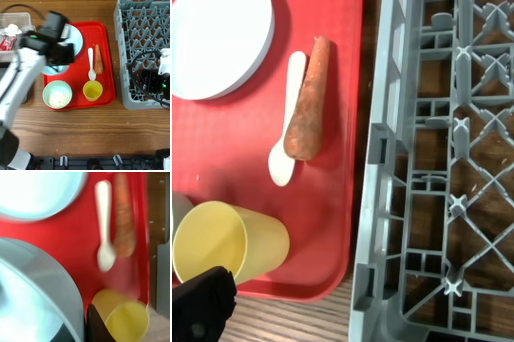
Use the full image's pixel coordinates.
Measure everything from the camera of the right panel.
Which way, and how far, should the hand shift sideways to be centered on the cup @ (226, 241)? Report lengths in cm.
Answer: Left by 15 cm.
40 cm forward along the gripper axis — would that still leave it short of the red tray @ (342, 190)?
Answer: Nope.
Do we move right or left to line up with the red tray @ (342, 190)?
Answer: Left.
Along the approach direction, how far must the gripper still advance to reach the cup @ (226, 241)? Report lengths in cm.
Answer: About 17 cm.
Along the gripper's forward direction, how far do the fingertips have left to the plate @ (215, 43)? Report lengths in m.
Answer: About 0.37 m.
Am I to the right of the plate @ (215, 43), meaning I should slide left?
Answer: Yep.
